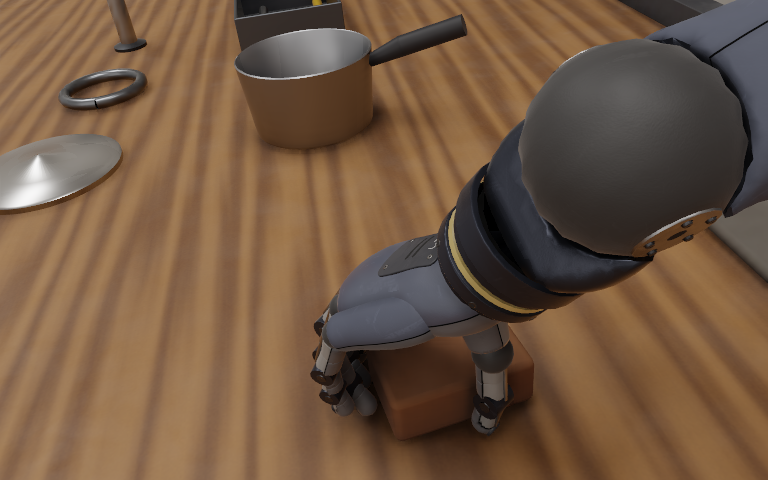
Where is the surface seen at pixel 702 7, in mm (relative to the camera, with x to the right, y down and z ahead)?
(403, -294, 828)

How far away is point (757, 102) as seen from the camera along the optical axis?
0.659ft

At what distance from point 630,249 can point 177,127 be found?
26.75 inches

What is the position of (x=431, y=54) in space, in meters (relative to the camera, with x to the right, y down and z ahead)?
(0.066, -0.256, 0.903)

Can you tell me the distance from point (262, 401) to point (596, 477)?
20.8cm

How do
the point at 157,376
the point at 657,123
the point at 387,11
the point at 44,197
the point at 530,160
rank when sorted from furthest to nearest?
the point at 387,11 → the point at 44,197 → the point at 157,376 → the point at 530,160 → the point at 657,123

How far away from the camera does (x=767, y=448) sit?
1.183ft

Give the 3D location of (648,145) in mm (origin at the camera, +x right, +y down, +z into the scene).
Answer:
(77, -28, 192)

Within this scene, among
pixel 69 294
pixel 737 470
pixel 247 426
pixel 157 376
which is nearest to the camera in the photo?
pixel 737 470

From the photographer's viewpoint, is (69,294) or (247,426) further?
(69,294)

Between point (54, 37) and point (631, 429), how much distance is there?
3.829ft

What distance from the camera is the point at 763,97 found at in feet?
0.655

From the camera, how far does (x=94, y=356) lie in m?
0.476

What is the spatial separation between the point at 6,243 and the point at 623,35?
784 mm

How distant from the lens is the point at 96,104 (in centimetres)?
86.9

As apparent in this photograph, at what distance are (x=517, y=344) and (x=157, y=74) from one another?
754 mm

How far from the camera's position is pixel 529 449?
1.232ft

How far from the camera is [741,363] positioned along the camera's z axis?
0.410 m

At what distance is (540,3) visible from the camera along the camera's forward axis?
1.036m

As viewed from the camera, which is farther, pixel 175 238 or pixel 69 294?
pixel 175 238

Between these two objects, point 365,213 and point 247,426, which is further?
point 365,213

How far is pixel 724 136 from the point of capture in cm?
19.4

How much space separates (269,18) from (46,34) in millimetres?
511
